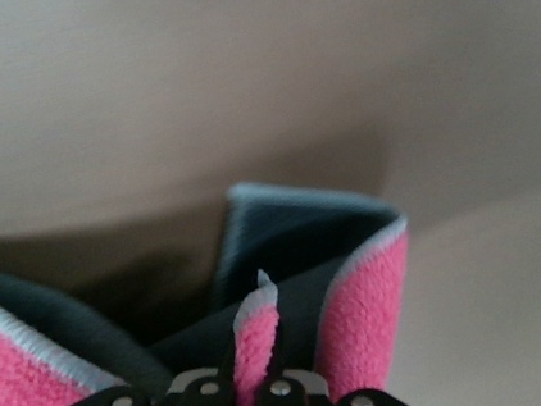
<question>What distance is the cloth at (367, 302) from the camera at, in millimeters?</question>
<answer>155 millimeters.</answer>
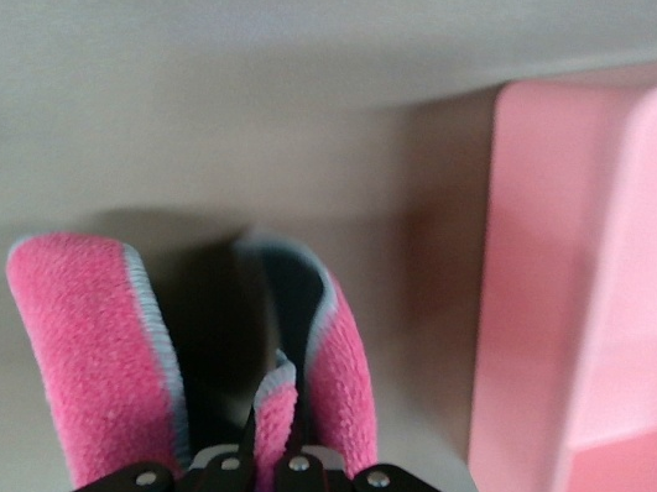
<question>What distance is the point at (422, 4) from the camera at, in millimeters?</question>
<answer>230 millimeters.</answer>
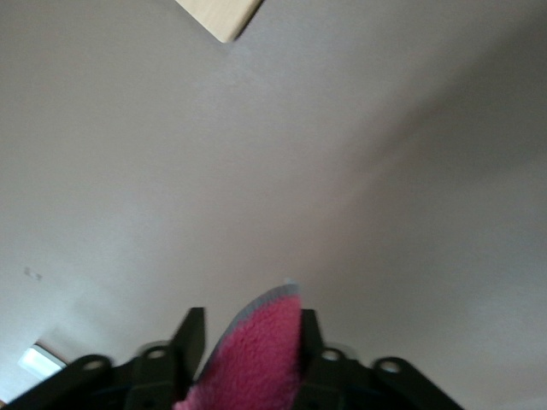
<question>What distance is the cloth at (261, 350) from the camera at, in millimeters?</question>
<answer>123 millimeters.</answer>
